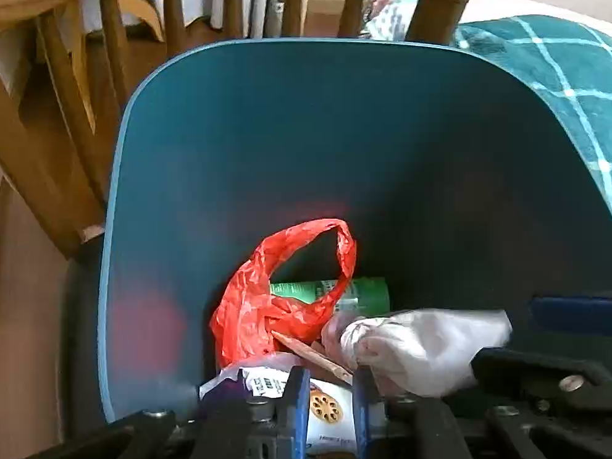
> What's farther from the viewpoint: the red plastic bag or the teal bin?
red plastic bag
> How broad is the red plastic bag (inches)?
4.5
